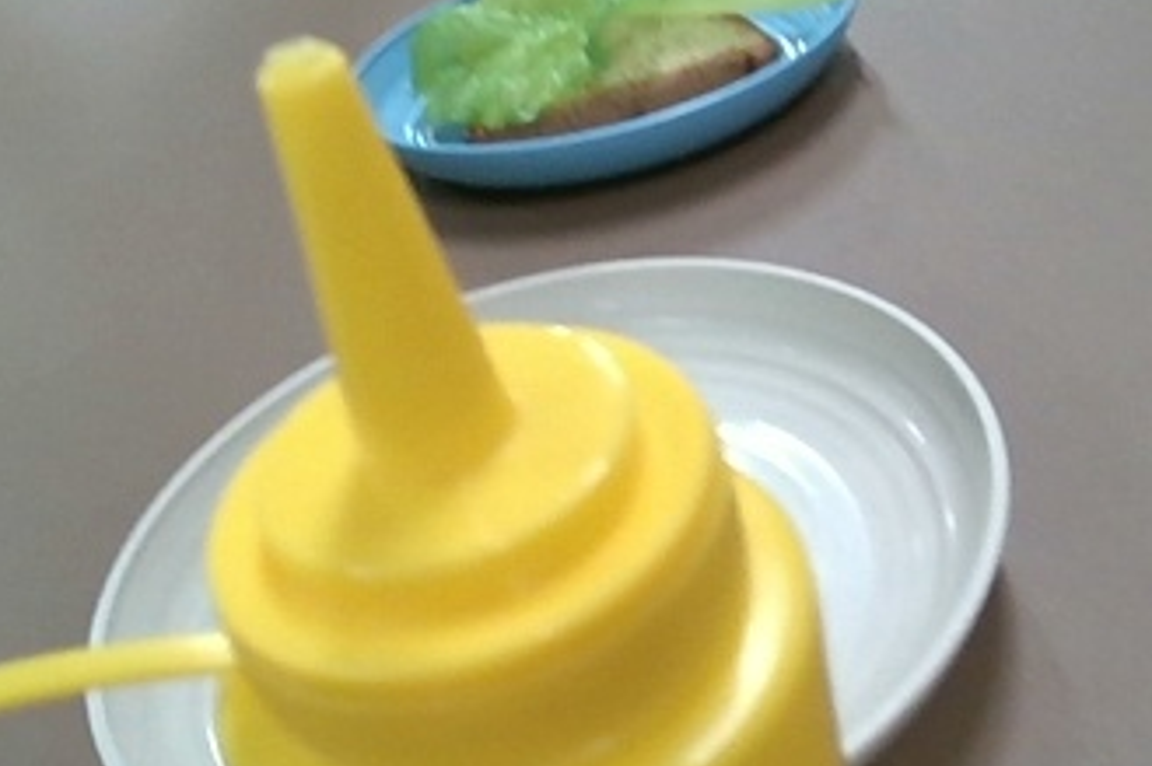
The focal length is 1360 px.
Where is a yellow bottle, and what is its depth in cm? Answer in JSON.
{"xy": [530, 736], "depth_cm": 8.4}
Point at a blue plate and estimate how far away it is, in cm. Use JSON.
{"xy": [435, 152], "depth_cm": 47.0}
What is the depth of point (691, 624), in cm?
8.7
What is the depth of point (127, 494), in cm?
38.3
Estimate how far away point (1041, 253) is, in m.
0.38
